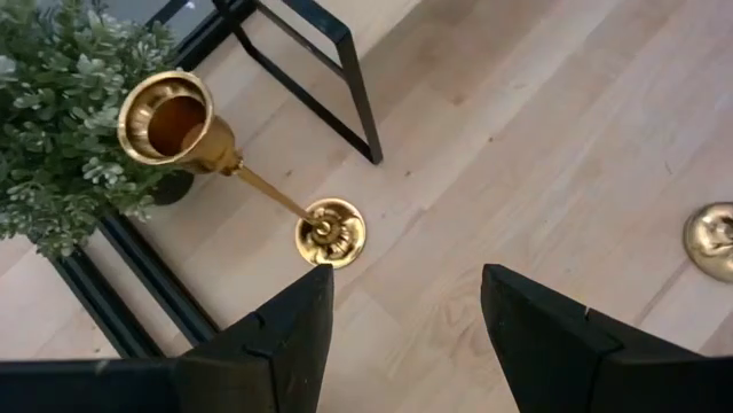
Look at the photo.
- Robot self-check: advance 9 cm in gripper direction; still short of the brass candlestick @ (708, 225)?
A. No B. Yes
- B
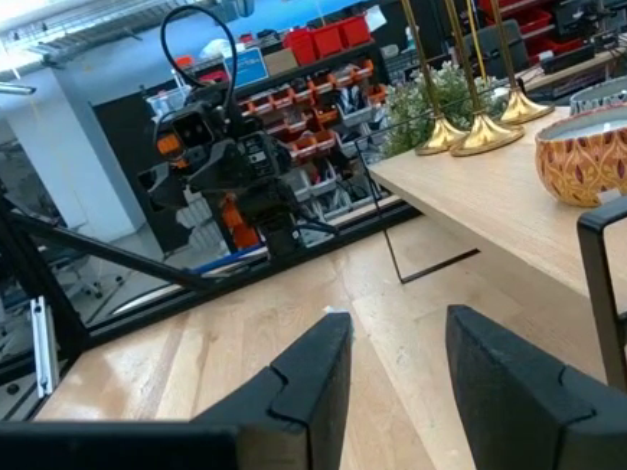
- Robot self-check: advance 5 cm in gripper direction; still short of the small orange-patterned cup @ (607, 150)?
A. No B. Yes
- B
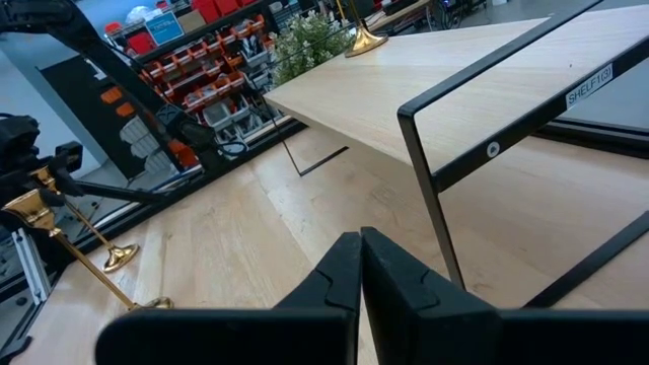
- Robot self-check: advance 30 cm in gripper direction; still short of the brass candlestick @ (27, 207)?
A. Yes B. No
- B
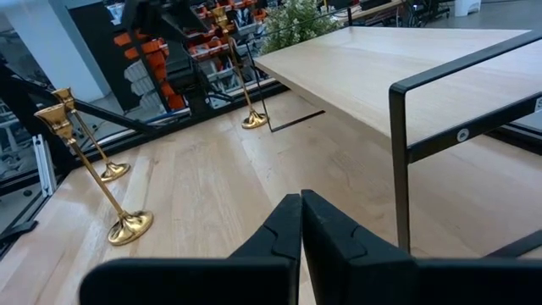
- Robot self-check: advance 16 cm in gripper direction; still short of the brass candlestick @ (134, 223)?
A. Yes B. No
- A
